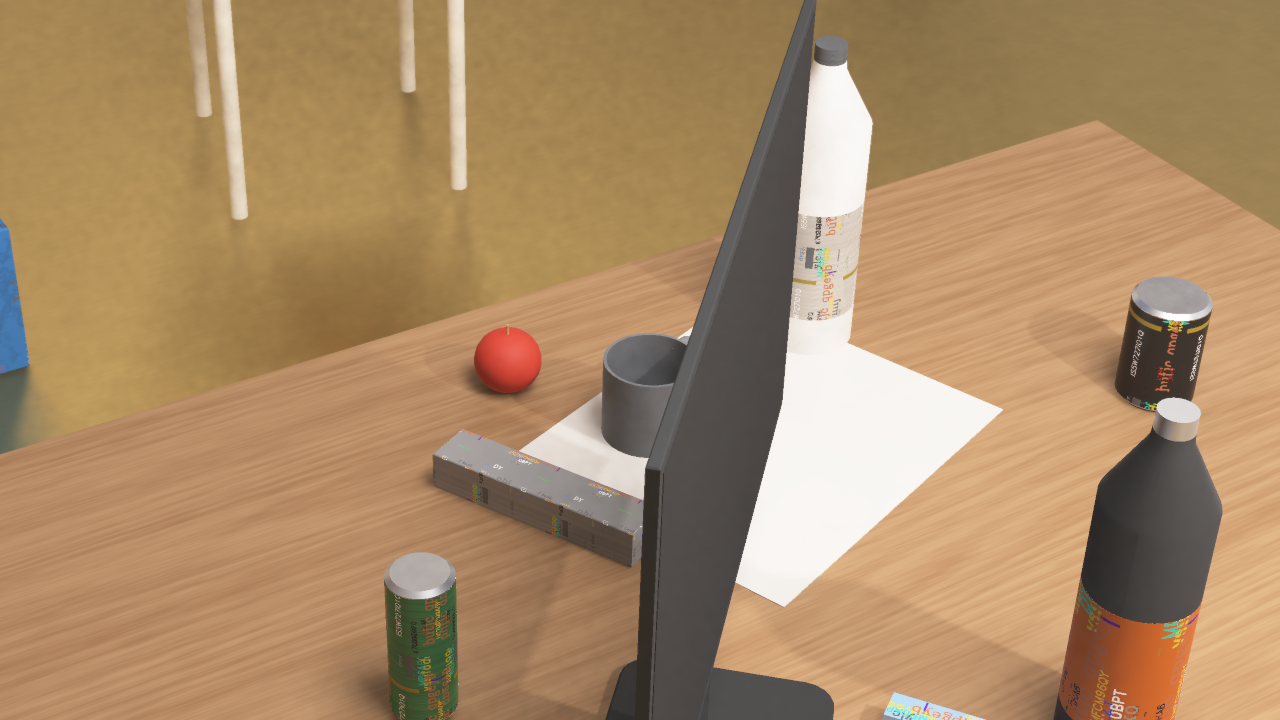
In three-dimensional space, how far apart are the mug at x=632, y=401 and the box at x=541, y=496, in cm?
14 cm
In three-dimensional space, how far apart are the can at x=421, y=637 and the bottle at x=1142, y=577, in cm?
52 cm
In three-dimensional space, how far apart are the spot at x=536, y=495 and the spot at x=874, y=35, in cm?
262 cm
